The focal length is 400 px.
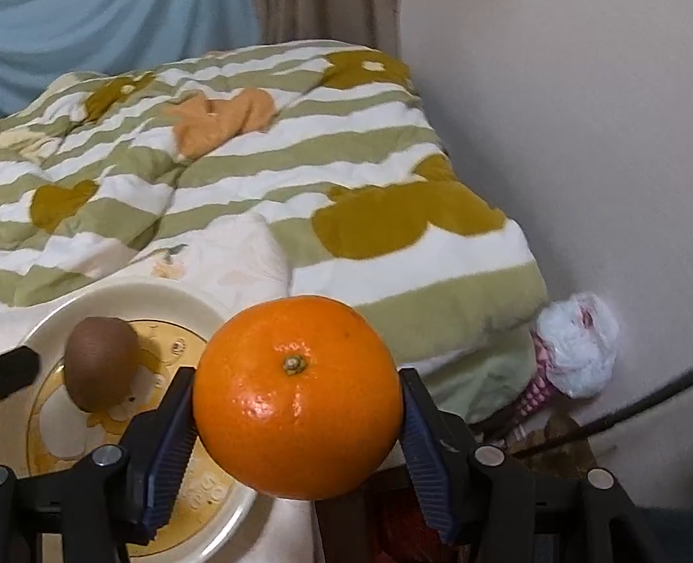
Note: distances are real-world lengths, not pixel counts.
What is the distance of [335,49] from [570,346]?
894 millimetres

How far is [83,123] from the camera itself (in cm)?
82.6

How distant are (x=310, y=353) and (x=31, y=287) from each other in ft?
1.833

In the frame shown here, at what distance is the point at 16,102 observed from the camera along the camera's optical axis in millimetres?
1029

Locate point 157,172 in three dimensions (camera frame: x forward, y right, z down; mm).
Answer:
(624, -324, -191)

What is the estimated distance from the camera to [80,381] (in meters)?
0.196

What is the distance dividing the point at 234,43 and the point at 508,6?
1020 mm

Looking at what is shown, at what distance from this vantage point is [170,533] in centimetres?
17.4

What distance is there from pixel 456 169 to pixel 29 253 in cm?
97.7

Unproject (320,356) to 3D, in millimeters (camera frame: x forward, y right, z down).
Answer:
(95, -6, 18)

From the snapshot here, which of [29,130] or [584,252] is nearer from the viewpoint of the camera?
[584,252]

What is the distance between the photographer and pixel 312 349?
0.096 meters

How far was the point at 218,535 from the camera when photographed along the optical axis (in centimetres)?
15.5

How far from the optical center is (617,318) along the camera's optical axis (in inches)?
20.14

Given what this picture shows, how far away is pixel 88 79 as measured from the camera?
3.069ft

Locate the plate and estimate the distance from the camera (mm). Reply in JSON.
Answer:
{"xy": [223, 510], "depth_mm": 177}

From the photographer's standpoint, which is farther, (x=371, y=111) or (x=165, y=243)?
(x=371, y=111)

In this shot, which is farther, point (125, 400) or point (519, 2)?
point (519, 2)
